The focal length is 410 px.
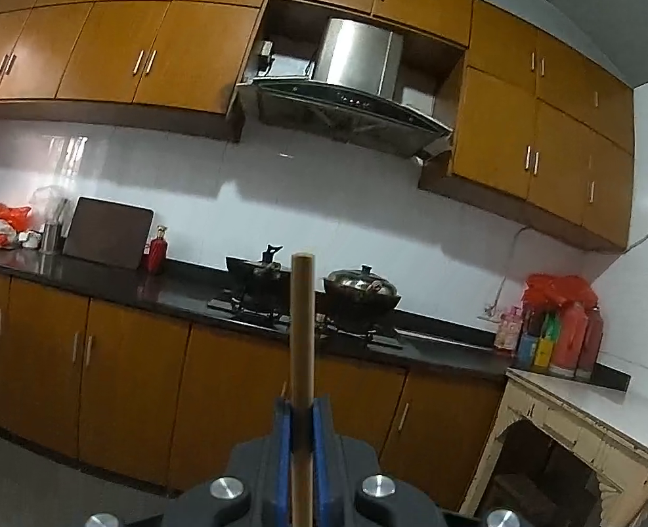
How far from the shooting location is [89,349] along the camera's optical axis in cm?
122.2

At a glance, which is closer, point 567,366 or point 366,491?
point 366,491

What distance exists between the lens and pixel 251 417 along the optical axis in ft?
4.246

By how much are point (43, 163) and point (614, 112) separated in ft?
10.064

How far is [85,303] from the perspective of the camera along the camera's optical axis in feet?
3.997

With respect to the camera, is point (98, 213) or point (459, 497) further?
point (98, 213)

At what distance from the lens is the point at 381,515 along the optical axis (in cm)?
6.9

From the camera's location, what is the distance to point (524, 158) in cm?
160.0

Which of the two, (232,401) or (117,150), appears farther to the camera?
(117,150)

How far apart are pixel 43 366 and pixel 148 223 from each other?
826 millimetres

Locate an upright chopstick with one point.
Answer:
(301, 407)

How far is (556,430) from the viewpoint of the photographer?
3.210ft

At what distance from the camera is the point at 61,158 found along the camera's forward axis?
5.714 ft

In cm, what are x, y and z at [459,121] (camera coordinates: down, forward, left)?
(-60.9, 156.9, -57.0)

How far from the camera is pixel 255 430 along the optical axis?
1.299m

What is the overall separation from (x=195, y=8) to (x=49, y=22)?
2.522ft

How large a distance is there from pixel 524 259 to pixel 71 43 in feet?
8.205

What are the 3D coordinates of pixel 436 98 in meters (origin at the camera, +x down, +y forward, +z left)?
(-0.847, 1.886, -0.576)
